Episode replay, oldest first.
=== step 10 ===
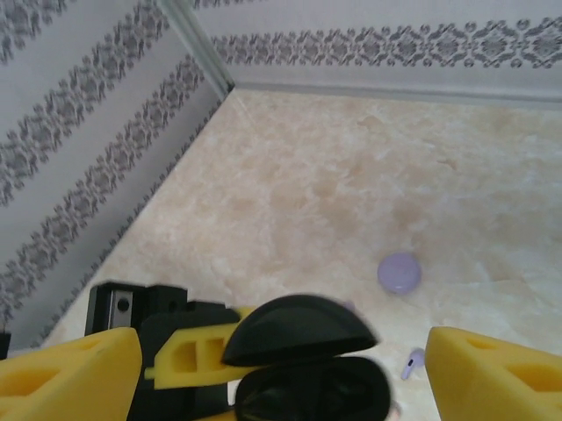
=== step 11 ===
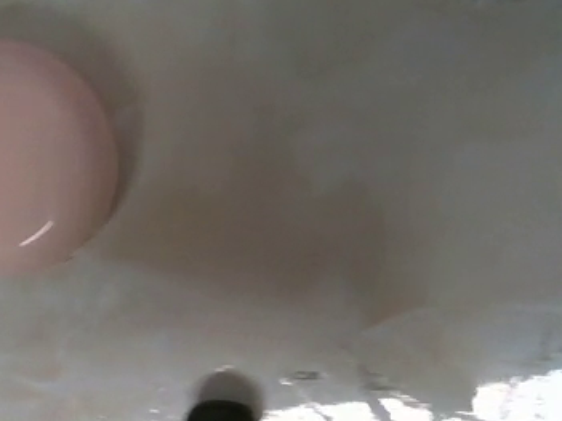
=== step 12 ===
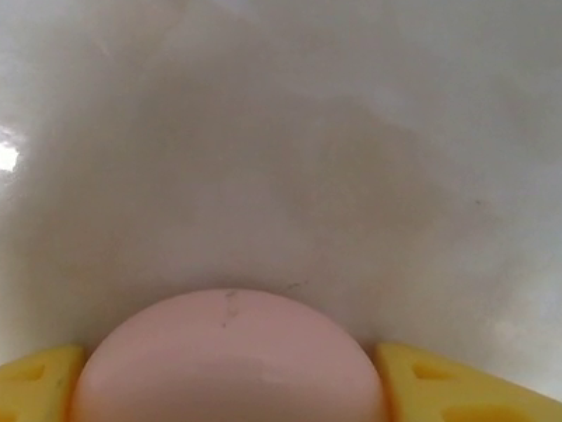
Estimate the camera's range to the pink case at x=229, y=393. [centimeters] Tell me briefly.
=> Estimated at 7.5 cm.
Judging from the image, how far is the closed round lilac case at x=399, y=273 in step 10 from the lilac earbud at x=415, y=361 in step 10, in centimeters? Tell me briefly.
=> Around 9.7 cm, point to point.
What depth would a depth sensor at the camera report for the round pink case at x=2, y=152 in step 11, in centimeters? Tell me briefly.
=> I'd say 12.2 cm.
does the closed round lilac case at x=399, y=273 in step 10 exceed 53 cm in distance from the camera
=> no
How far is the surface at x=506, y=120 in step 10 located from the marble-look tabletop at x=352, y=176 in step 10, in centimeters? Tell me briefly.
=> Close to 22.5 cm.
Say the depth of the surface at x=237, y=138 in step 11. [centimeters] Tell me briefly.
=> 13.6 cm.
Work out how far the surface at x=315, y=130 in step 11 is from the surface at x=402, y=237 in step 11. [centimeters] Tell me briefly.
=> Somewhere around 2.8 cm.
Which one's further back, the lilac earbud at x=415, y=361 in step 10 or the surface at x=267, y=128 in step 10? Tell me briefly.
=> The more distant is the surface at x=267, y=128 in step 10.
